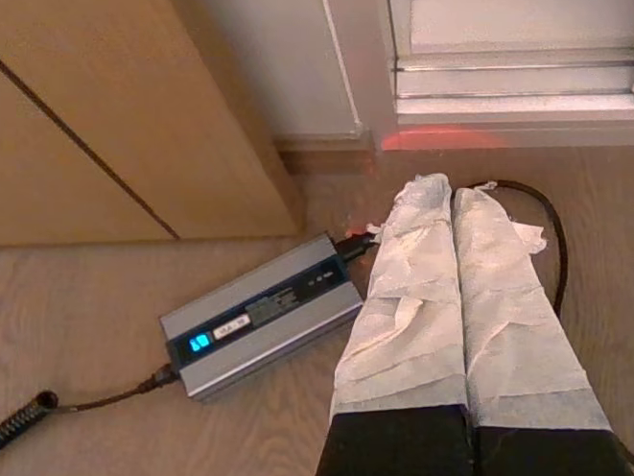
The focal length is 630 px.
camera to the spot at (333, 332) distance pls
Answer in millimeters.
758 millimeters
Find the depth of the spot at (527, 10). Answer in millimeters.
796 millimeters
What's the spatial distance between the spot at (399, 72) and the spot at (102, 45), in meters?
0.424 meters
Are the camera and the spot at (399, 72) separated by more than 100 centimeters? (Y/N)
N
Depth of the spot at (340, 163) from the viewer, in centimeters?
85.0 centimeters
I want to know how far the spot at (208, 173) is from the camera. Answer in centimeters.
66.2 centimeters
